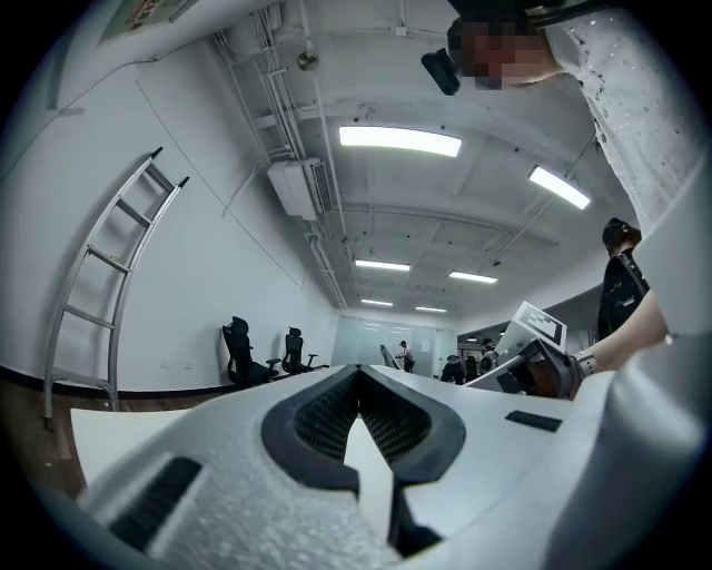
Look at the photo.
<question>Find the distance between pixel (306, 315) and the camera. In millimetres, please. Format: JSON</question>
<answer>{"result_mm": 4469}</answer>
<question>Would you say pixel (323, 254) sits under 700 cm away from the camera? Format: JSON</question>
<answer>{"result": true}</answer>
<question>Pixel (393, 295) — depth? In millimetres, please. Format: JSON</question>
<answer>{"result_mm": 6564}</answer>
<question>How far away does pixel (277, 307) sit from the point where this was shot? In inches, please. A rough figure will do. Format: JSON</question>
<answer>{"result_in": 120}</answer>
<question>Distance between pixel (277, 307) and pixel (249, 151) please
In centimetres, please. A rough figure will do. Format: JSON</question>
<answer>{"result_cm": 260}</answer>
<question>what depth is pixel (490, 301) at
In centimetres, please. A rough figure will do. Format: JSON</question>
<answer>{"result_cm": 510}</answer>
